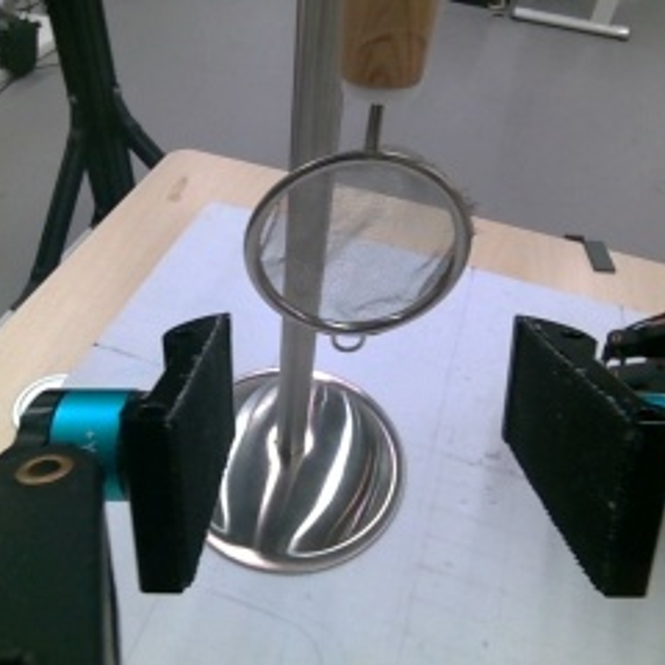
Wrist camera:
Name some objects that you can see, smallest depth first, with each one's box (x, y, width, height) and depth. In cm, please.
mesh strainer: [244, 105, 230, 230], 18.7 cm
metal stand: [208, 0, 197, 574], 37.8 cm
small black object: [565, 236, 50, 38], 57.3 cm
metal stand: [19, 0, 144, 302], 126.9 cm

